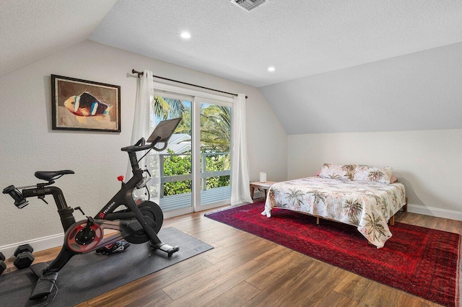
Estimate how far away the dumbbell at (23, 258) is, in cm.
226.0
